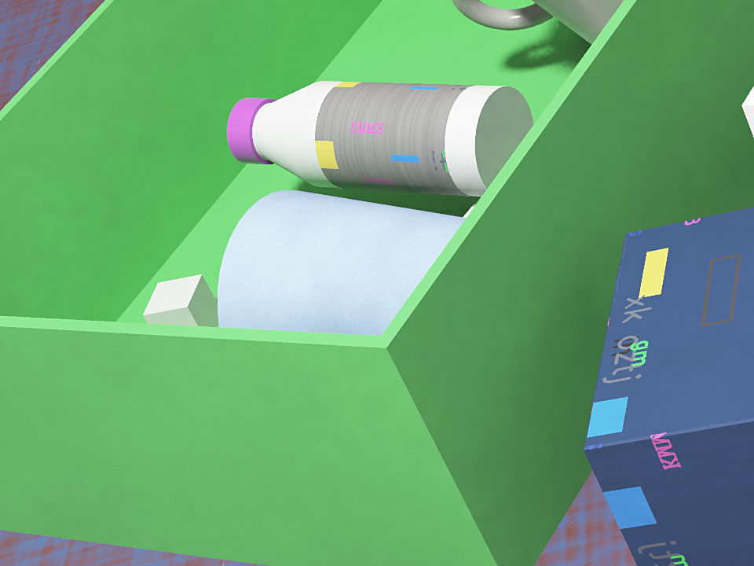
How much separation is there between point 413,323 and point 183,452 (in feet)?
0.46

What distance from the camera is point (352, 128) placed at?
101.5cm

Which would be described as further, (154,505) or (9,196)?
(9,196)

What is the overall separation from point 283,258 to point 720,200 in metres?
0.18

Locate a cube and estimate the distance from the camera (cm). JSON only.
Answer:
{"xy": [183, 303], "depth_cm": 104.5}

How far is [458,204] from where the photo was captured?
106.4 centimetres

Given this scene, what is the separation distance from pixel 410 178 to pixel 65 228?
171mm

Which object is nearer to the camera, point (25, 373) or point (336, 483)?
point (336, 483)

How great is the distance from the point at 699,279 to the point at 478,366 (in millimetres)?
83

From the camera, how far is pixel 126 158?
3.626 ft

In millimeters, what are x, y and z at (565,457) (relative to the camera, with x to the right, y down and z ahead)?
(69, 64, 871)

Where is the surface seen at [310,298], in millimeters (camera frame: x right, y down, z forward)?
(-26, 6, 917)

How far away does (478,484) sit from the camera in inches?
32.59

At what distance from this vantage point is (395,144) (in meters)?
1.00

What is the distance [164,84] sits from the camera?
1124 mm

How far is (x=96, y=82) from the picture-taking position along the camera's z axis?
1.09 metres

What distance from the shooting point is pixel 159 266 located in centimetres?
112.5

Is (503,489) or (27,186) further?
(27,186)
